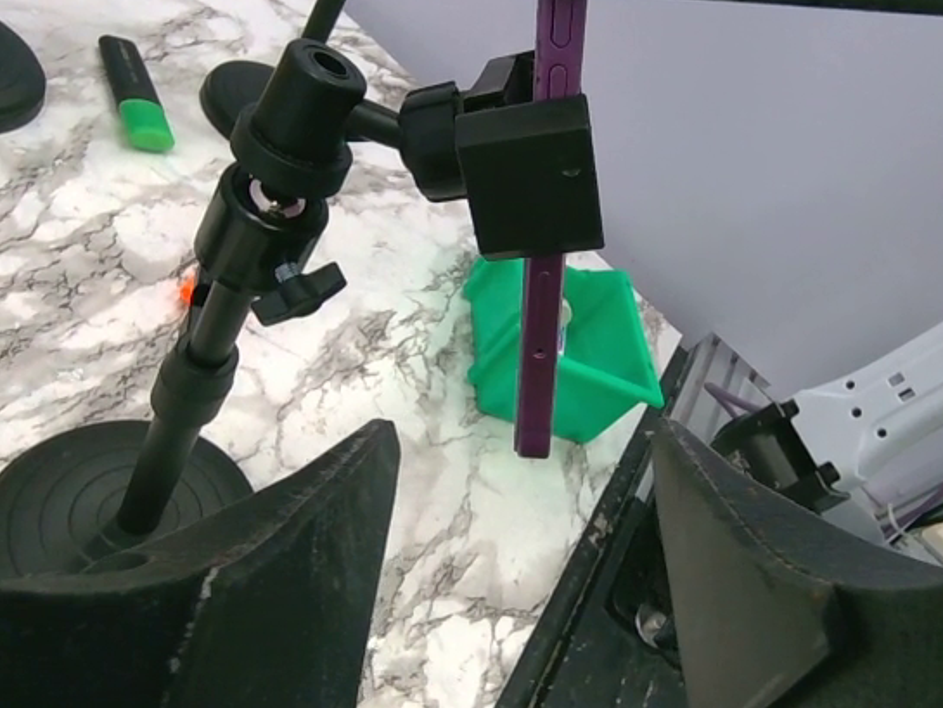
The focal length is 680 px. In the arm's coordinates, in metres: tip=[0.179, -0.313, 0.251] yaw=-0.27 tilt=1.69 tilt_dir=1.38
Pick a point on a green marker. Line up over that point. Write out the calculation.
Green marker: pixel (147, 132)
Spot straight below the gripper: (525, 435)
Offset right in the picture ≈ -0.170 m
Offset up in the picture ≈ 0.320 m
Picture right, in the arm's axes = (cos(yaw), sin(yaw)) = (cos(-0.27), sin(-0.27)) = (0.964, -0.267)
Picture up, in the arm's axes = (-sin(yaw), cos(yaw)) = (0.267, 0.964)
Move = offset right × picture right + offset up × picture up = -0.170 × (0.964, -0.267) + 0.320 × (0.267, 0.964) = (-0.078, 0.354) m
New position = tip + move = (0.179, -0.313) + (-0.078, 0.354) = (0.101, 0.041) m
Length of the move = √((-0.078)² + 0.354²) = 0.362 m
Already lined up (within 0.02 m)? 0.362 ≥ 0.02, so no
